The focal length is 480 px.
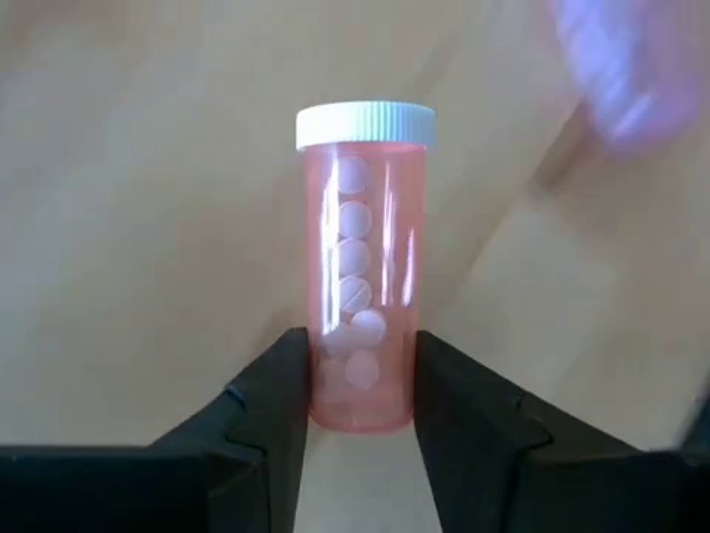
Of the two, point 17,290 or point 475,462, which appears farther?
point 17,290

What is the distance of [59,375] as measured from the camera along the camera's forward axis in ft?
0.356

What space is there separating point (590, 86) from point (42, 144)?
0.503 feet

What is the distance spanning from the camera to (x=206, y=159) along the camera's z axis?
118mm

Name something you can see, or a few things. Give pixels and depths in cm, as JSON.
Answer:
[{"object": "red-pink medicine bottle", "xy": [363, 267], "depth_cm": 9.5}]

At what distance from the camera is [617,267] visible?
0.155 m

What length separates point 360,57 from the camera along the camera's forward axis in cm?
12.9

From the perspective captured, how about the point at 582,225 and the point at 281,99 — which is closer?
the point at 281,99

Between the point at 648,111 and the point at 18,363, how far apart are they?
0.631 feet

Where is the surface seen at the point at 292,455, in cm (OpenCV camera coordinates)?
(-1.0, 2.9, 7.4)

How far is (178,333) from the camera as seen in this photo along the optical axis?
116 mm

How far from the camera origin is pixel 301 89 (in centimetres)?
12.5

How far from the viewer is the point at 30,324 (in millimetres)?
106

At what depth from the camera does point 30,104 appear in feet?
0.347

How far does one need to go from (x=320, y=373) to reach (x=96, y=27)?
0.317 ft

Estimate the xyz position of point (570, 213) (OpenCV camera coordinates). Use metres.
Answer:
(0.065, -0.016, 0.150)

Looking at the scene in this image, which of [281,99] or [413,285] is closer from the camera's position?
[413,285]

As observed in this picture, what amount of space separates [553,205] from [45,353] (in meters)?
0.144
